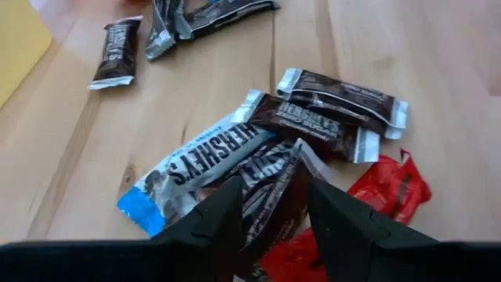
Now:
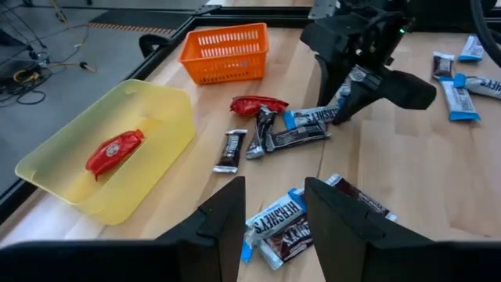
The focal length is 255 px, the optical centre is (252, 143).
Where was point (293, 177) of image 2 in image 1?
[231, 75]
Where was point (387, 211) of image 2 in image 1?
[392, 97]
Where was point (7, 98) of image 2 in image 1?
out of view
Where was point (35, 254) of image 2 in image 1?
on the gripper
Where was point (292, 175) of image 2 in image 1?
[229, 73]
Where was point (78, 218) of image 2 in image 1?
out of view
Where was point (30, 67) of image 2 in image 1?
out of view
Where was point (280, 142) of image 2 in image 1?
[201, 22]
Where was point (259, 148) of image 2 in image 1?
[164, 34]
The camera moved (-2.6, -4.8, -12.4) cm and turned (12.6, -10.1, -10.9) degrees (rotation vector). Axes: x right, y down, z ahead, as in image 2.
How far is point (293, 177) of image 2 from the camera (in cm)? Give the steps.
Match in image 1: (231, 75)
Lens distortion: small
With the camera's turn undone = (231, 75) rotated by (-12.6, 10.1, 10.9) degrees = (284, 134)
Parallax in y = 134 − 177 = -43 px
Pixels from centre = 134 − 143 = -9 px
Depth = (focal length × move down − pixels from centre × move ahead) ÷ parallax = (255 × (-4.8) − (-9) × (-12.4)) ÷ (-43) = (-1224 − 111.6) ÷ (-43) = -1335.6 ÷ (-43) = 31.1 cm
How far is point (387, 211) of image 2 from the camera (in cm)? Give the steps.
Match in image 1: (392, 97)
Lens distortion: small
With the camera's turn undone = (392, 97) rotated by (-12.6, 10.1, 10.9) degrees = (458, 186)
Parallax in x = 458 − 387 = 71 px
Pixels from centre = 458 − 252 = 206 px
Depth = (focal length × move right − pixels from centre × move ahead) ÷ parallax = (255 × (-2.6) − 206 × (-12.4)) ÷ 71 = (-663 − (-2554.4)) ÷ 71 = 1891.4 ÷ 71 = 26.6 cm
